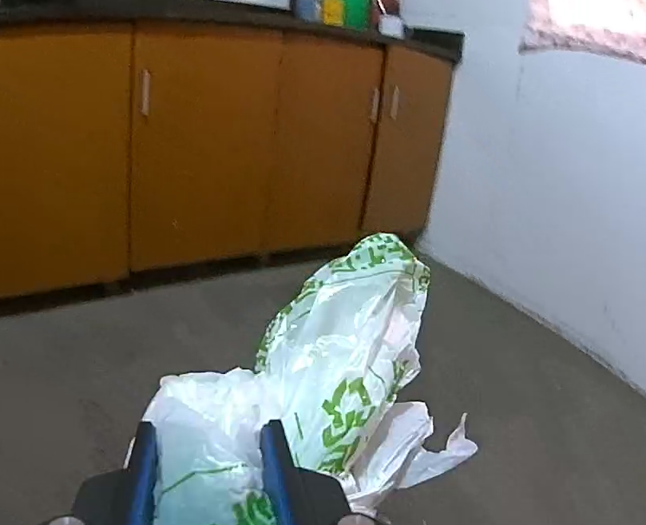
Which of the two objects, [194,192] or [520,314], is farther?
[520,314]

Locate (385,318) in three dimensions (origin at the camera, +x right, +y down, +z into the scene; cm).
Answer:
(2.0, 1.7, 15.7)

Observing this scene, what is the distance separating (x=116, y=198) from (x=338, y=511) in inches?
46.89

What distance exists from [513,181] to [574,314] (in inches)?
19.09

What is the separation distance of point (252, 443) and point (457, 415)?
3.418ft

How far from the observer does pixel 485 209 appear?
67.84 inches

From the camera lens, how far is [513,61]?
4.995 feet

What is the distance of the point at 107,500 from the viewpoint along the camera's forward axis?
7.5 centimetres

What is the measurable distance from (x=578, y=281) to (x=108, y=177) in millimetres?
1436

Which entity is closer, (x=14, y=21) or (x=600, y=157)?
(x=14, y=21)

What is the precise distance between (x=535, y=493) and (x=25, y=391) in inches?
42.36

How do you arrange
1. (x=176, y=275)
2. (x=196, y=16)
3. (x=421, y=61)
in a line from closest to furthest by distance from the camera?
(x=196, y=16), (x=176, y=275), (x=421, y=61)

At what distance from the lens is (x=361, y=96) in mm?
1486

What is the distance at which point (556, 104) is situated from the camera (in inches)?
56.60

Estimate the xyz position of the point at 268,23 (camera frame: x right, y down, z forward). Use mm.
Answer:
(-114, -639, 1199)

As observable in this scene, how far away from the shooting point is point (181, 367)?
40.72 inches

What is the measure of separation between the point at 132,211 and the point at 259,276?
1.538ft

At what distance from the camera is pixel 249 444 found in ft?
0.35

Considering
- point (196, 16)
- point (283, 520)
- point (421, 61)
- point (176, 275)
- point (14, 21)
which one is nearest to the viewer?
point (283, 520)

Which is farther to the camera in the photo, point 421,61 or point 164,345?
point 421,61

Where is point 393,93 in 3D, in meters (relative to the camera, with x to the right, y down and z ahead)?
(0.250, -0.555, 1.558)

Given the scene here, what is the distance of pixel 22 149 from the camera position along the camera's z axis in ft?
3.08

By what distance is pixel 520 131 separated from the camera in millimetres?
1562
